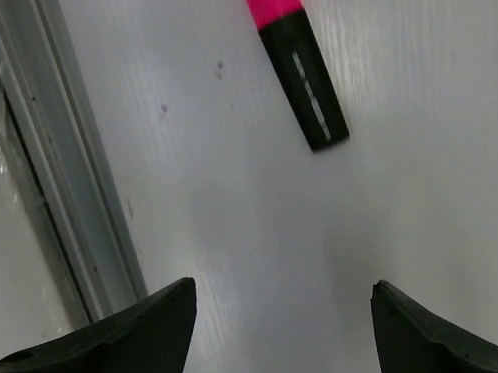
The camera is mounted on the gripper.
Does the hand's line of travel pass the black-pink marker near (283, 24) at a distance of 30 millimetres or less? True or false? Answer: False.
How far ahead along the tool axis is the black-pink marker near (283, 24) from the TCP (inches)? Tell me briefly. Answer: The approach-axis offset between the TCP and the black-pink marker near (283, 24) is 5.3 inches.
